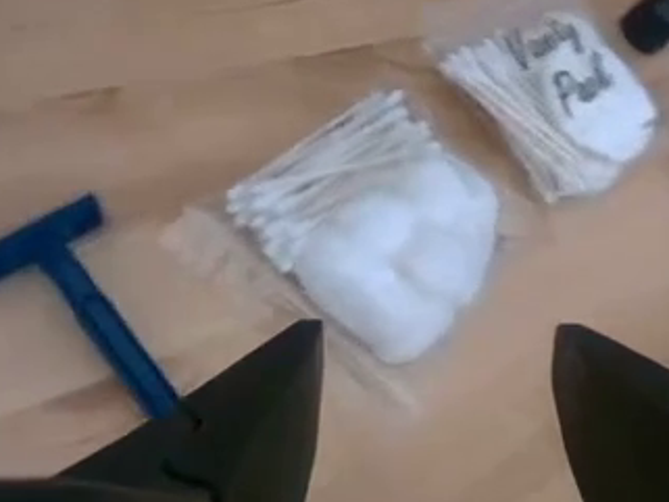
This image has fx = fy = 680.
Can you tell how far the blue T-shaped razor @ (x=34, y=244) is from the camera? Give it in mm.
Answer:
187 millimeters
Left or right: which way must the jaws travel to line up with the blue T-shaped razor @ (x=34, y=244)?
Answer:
left
